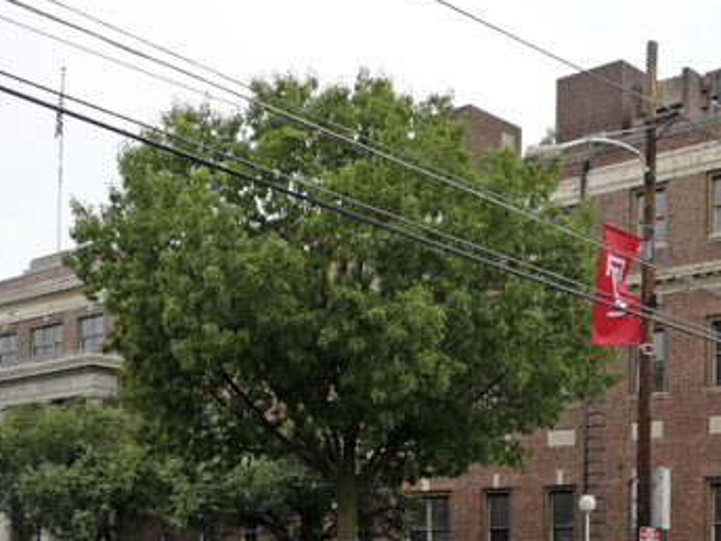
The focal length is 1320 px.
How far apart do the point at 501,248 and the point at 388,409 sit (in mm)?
3844

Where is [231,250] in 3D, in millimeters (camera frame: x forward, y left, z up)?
(23910, 2325, 350)

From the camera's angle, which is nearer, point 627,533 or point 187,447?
point 187,447

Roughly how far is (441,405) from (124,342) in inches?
252

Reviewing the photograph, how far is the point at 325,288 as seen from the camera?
78.8 ft

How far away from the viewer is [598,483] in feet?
115

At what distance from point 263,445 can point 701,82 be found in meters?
21.4

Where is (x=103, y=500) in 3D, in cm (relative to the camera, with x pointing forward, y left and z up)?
(3786, 741, -663)

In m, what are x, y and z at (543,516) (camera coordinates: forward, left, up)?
(36.03, -5.08, -6.82)

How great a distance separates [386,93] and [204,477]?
13.9 m

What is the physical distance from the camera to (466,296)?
934 inches

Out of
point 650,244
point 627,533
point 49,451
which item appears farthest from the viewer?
point 49,451

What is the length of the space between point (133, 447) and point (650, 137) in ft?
67.7

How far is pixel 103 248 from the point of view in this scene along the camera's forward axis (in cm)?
2650

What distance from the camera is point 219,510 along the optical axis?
34943 mm

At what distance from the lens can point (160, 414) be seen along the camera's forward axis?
26700 millimetres

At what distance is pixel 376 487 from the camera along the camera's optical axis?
35.8 m

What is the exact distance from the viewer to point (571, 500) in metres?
35.9

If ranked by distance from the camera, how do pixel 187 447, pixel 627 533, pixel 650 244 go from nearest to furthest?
pixel 650 244, pixel 187 447, pixel 627 533

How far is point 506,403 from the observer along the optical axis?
26759 mm

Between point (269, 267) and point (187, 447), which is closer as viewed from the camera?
point (269, 267)

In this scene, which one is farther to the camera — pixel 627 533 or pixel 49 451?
pixel 49 451

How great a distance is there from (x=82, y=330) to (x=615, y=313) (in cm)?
3415
